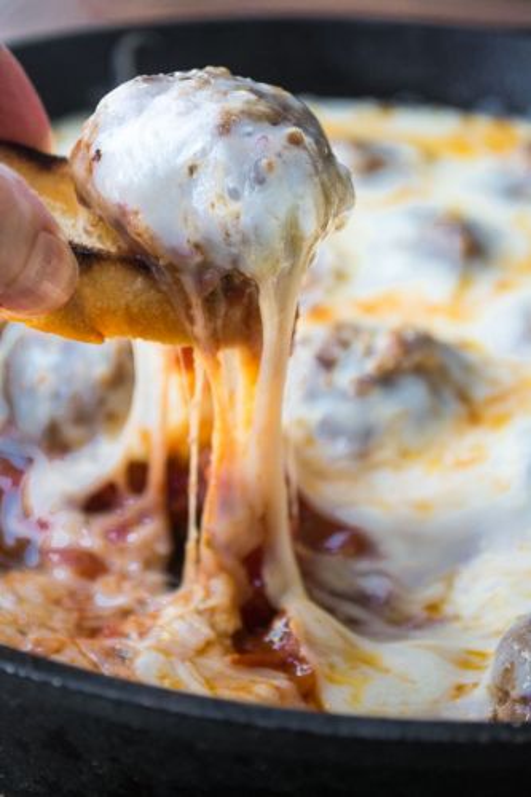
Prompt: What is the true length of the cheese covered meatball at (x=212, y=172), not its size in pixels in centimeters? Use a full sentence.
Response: Tip to tip, the cheese covered meatball at (x=212, y=172) measures about 4.3 cm.

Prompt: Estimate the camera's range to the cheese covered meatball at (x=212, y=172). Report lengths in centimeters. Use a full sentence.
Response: From where the picture was taken, the cheese covered meatball at (x=212, y=172) is about 30.9 cm away.

